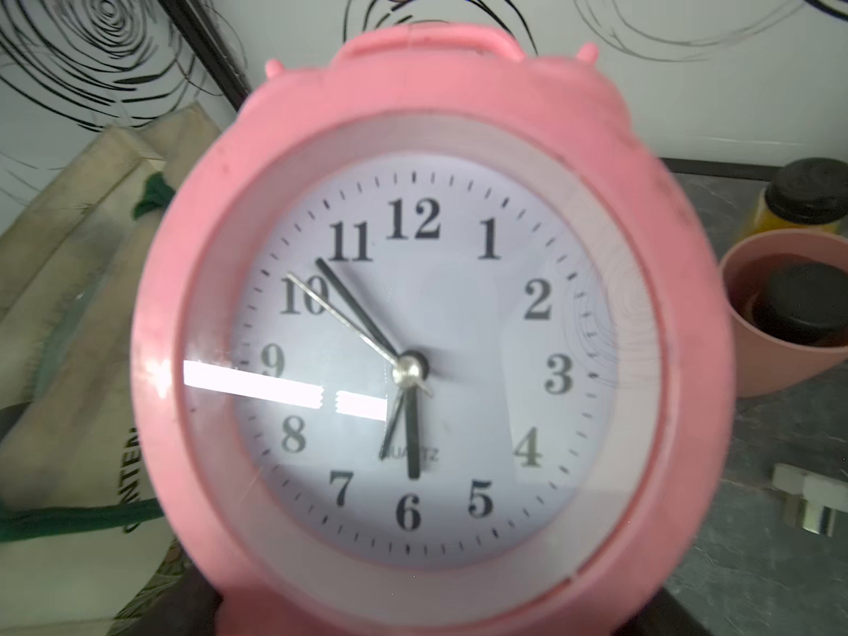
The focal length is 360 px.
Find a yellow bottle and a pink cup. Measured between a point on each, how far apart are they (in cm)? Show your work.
Yellow bottle: at (805, 197), depth ≈ 23.0 cm
Pink cup: at (788, 367), depth ≈ 21.2 cm
Offset across the image ≈ 10.3 cm
Depth offset = 23.0 − 21.2 = 1.8 cm
Distance = √(offset across the image² + depth offset²) = √(10.3² + 1.8²) = 10.5 cm
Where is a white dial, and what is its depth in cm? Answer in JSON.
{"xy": [473, 353], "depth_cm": 7.3}
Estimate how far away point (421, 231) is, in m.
0.073
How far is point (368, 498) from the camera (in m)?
0.074
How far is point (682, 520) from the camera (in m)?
0.060
